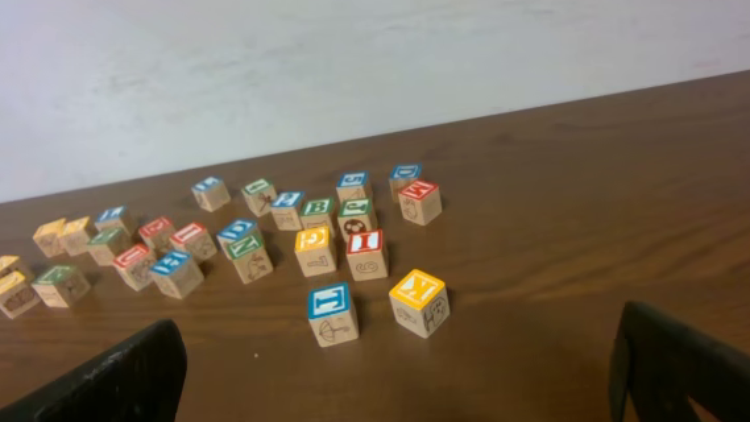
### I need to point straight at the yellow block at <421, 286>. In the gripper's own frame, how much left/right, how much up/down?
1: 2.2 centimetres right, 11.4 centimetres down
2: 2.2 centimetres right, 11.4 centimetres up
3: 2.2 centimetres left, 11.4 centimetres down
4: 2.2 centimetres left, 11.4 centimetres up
1

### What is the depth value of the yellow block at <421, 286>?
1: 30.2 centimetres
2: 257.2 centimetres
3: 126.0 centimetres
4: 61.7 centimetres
1

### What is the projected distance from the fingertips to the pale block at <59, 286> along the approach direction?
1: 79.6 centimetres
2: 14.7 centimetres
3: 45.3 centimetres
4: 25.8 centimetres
4

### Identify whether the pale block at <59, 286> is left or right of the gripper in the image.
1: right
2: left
2

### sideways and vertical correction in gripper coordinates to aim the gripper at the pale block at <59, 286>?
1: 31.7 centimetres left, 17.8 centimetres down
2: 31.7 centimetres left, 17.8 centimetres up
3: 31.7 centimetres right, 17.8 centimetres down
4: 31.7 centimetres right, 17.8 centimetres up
1

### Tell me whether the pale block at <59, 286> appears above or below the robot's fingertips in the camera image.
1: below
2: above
2

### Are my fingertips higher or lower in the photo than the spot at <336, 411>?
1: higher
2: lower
1

